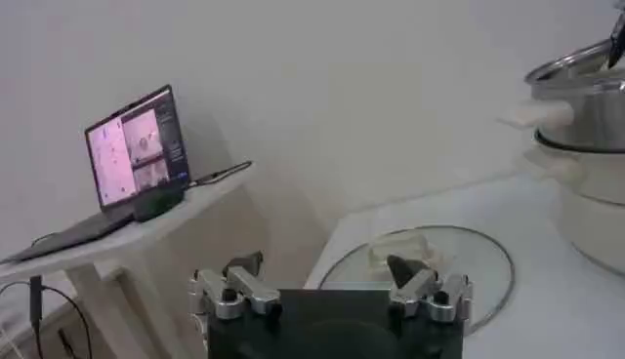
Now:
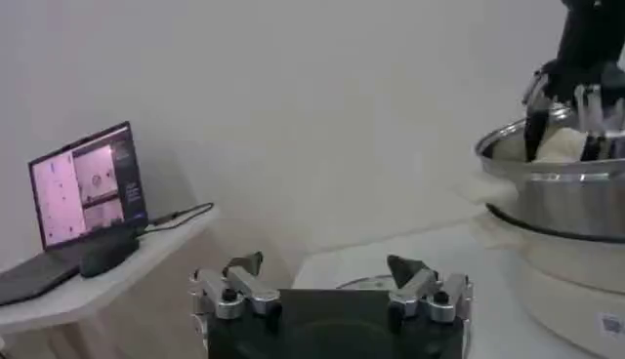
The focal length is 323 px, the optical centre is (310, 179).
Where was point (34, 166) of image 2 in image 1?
[89, 133]
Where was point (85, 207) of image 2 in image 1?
[134, 168]
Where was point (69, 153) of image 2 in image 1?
[118, 119]
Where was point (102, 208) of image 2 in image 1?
[149, 169]
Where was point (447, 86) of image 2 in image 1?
[493, 28]
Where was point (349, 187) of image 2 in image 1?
[386, 143]
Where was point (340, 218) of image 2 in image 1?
[377, 175]
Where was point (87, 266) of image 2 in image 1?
[140, 211]
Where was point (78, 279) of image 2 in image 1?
[133, 224]
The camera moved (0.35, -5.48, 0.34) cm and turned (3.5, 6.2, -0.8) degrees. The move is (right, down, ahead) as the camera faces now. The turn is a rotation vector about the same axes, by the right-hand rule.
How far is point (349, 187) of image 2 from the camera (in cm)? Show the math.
Match in image 1: (386, 143)
Lens distortion: small
With the camera's turn undone = (386, 143) rotated by (-3.5, -6.2, 0.8) degrees = (350, 164)
Disparity in y = 164 - 187 = -23 px
Pixels from centre = 164 - 179 = -15 px
Depth = (focal length · move down - pixels from centre · move ahead) / disparity = (323 · (-5.48) - (-15) · 0.34) / (-23) = (-1770.04 - (-5.1)) / (-23) = -1764.94 / (-23) = 76.7 cm
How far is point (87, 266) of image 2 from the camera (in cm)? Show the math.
Match in image 1: (140, 211)
Lens distortion: small
With the camera's turn undone = (140, 211) rotated by (-3.5, -6.2, 0.8) degrees = (90, 231)
Disparity in y = 231 - 266 = -35 px
Pixels from centre = 231 - 179 = 52 px
Depth = (focal length · move down - pixels from centre · move ahead) / disparity = (323 · (-5.48) - 52 · 0.34) / (-35) = (-1770.04 - 17.68) / (-35) = -1787.72 / (-35) = 51.1 cm
